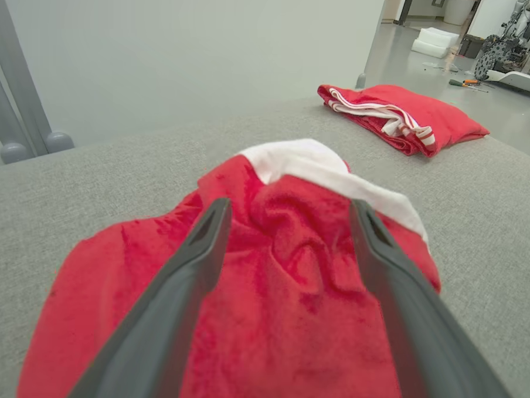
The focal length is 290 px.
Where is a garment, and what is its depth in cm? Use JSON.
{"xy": [415, 122], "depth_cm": 33.0}
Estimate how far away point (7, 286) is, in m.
0.15
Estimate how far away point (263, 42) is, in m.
0.70
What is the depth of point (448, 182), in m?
0.30
